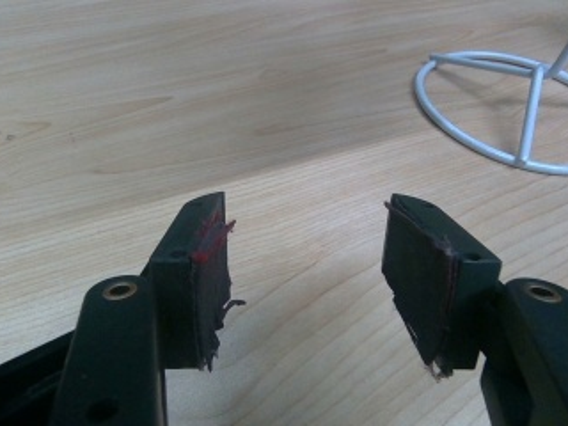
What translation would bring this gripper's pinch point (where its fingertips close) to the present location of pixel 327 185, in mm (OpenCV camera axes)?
(16, -16, 91)

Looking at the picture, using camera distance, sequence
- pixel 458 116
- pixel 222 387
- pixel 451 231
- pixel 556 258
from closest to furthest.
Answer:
pixel 451 231 < pixel 222 387 < pixel 556 258 < pixel 458 116

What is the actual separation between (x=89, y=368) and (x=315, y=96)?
0.232 m

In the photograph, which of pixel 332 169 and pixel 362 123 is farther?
pixel 362 123

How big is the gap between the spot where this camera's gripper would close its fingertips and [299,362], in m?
0.061

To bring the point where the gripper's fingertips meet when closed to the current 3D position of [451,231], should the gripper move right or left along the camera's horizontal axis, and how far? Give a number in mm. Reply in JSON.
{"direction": "right", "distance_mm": 30}

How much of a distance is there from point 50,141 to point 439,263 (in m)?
0.211

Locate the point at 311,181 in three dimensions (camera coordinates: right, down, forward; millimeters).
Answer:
(14, -16, 204)

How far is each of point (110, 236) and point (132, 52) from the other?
0.169 meters

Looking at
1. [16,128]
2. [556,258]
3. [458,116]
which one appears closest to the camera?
[556,258]

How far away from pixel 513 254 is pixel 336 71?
17.1cm

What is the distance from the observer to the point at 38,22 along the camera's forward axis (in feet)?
0.966

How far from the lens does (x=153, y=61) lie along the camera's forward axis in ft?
0.885

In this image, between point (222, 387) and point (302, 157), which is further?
point (302, 157)

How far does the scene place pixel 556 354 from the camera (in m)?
0.056

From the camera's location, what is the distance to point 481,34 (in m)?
0.343

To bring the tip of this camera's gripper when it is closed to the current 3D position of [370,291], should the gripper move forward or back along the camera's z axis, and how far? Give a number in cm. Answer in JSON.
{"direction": "forward", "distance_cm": 5.2}

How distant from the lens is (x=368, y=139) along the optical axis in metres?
0.232

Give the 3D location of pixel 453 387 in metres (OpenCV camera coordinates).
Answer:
(0.061, 0.063, 0.141)

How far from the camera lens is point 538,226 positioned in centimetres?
19.7

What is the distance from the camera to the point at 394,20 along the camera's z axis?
0.347m

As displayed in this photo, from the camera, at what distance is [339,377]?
0.140 meters

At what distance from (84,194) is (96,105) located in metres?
0.075

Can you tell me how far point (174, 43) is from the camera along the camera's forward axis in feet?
0.946

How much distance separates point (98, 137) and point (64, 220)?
0.060 meters

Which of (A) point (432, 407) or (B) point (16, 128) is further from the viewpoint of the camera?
(B) point (16, 128)

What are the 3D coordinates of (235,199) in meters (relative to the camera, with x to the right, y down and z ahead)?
(-0.024, -0.007, 0.191)
